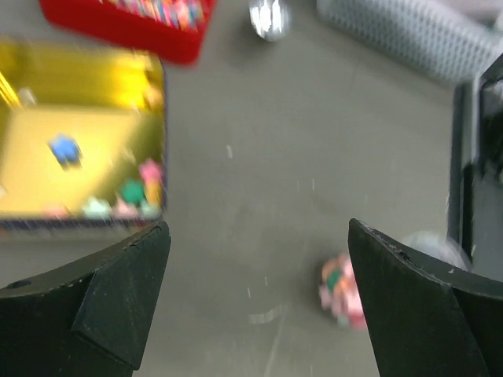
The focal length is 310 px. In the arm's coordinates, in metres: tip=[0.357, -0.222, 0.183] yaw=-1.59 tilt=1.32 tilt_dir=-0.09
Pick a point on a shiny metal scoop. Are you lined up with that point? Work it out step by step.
Shiny metal scoop: pixel (269, 15)
Where the gripper would land if lowered straight down: (217, 280)
Offset right in the picture ≈ 0.048 m
Offset up in the picture ≈ 0.351 m
Picture right, in the arm's axes = (cos(yaw), sin(yaw)) = (cos(-1.59), sin(-1.59)) = (-0.019, -1.000)
Picture up, in the arm's axes = (-sin(yaw), cos(yaw)) = (1.000, -0.019)
Move = offset right × picture right + offset up × picture up = 0.048 × (-0.019, -1.000) + 0.351 × (1.000, -0.019) = (0.350, -0.055) m
Goal = tip + move = (0.357, -0.222) + (0.350, -0.055) = (0.707, -0.277) m
Length of the move = √(0.350² + (-0.055)²) = 0.354 m
Lined up (within 0.02 m)? 0.354 ≥ 0.02, so no
